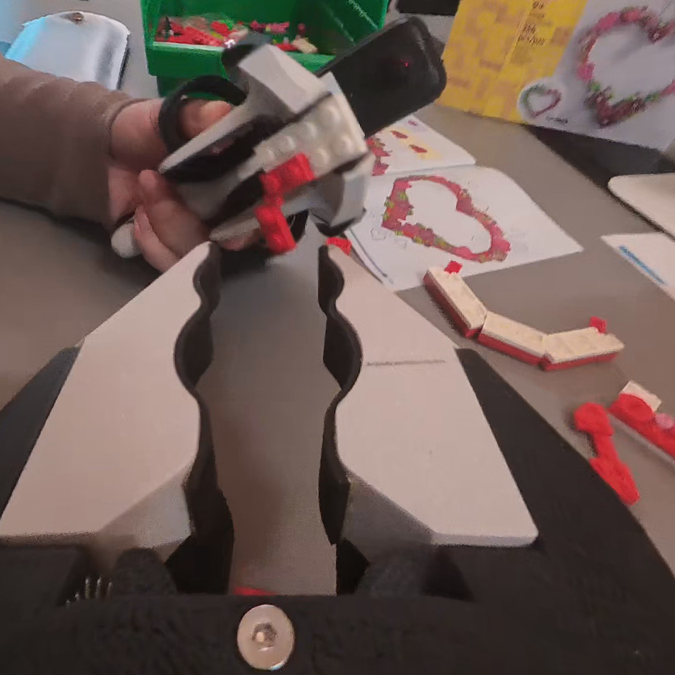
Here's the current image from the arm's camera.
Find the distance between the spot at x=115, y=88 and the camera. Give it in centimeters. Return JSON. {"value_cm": 40.7}
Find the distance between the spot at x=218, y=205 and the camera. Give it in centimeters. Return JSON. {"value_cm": 21.0}
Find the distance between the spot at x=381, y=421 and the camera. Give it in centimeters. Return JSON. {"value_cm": 8.3}
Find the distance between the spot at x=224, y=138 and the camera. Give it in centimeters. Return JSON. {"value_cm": 16.3}
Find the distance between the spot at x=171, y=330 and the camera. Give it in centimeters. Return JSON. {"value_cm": 9.6}
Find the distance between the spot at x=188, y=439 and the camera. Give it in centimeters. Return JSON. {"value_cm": 7.6}
